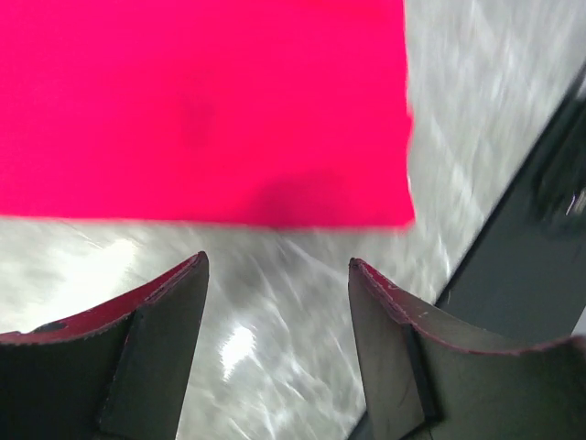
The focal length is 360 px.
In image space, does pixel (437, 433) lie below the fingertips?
Yes.
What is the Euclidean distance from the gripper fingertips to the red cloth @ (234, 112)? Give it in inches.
I'd put it at 5.5 in.
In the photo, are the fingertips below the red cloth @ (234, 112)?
Yes.
